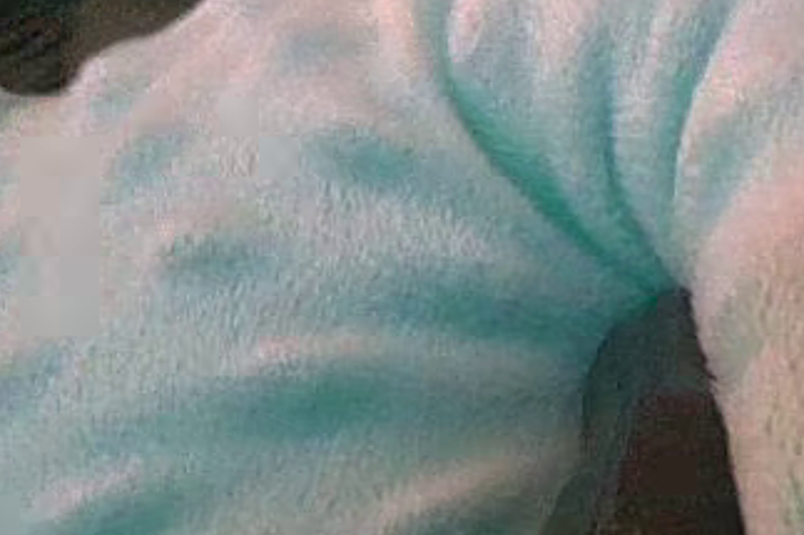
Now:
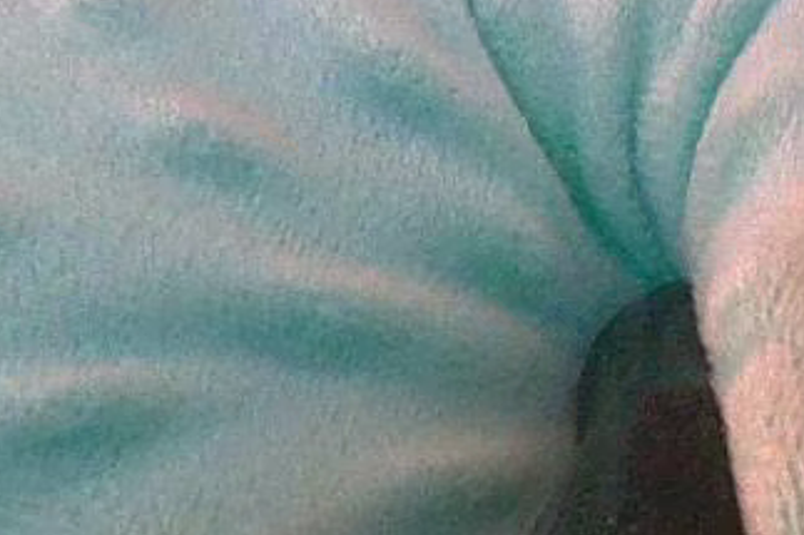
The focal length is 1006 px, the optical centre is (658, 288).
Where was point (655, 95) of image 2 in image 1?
moved
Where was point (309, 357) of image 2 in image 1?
moved
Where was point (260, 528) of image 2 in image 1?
moved
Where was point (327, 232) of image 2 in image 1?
moved
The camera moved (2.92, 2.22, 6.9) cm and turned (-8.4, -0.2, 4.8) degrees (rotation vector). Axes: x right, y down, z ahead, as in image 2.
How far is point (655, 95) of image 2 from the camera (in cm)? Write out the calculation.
Same point in image 1: it moved, so can't triangulate
Depth by eye ≈ 9.8 cm
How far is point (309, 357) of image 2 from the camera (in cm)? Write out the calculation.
Same point in image 1: it moved, so can't triangulate
Depth by eye ≈ 8.4 cm
